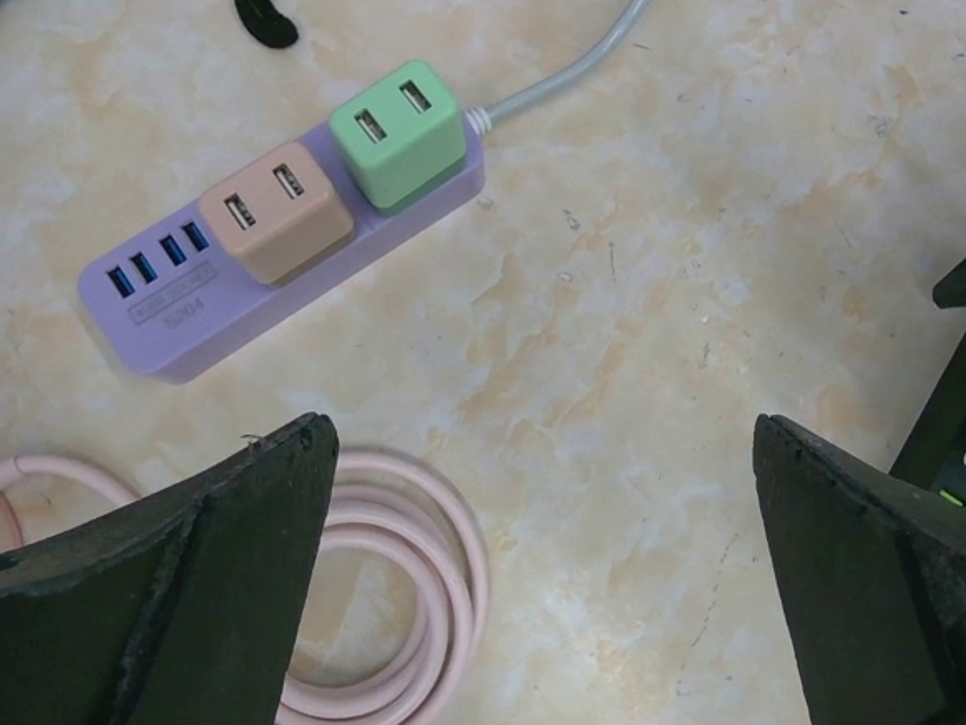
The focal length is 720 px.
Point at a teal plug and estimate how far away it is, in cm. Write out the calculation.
Position in the image: (397, 126)
Edge pixels: (351, 172), (455, 102)
Size in the image = sqrt((455 - 351)^2 + (172 - 102)^2) = 125 px
Actual size ≈ 4.1 cm
Depth = focal length * actual size / size in the image = 720 * 4.1 / 125 = 23.6 cm
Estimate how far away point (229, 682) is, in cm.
10.0
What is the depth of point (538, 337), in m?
0.304
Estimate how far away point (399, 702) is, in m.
0.265
